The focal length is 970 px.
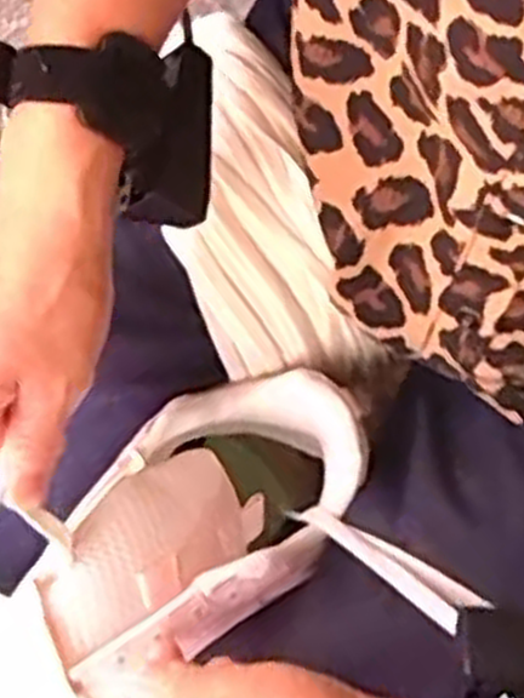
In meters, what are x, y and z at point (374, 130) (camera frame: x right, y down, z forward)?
(0.043, -0.083, 0.360)

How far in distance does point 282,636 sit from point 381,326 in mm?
137

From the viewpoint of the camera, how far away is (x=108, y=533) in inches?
16.54

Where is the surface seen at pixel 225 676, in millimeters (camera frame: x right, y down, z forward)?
(-13, 107, 341)

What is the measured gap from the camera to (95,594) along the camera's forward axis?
0.41 metres

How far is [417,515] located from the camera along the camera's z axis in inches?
17.22

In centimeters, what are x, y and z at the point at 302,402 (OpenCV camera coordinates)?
(1.9, 2.5, 47.1)

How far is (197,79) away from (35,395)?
0.14m

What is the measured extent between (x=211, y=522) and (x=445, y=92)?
9.13 inches

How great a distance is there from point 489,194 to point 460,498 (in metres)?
0.17

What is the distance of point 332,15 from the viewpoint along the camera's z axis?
1.045 ft

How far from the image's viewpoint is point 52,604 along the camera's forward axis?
40.6cm

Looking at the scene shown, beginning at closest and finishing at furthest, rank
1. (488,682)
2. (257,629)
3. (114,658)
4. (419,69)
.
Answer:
1. (419,69)
2. (488,682)
3. (114,658)
4. (257,629)

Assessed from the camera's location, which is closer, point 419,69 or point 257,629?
point 419,69

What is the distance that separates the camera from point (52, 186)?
32.3 centimetres

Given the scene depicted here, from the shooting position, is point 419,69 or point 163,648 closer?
point 419,69

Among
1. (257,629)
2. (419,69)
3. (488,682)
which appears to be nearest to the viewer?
(419,69)

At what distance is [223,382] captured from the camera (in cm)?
47.3

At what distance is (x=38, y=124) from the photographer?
324 millimetres

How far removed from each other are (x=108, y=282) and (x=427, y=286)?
0.431 feet

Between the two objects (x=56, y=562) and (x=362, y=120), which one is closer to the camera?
(x=362, y=120)

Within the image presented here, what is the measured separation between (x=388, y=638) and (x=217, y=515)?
8.8 cm

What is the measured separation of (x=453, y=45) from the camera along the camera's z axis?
10.43 inches
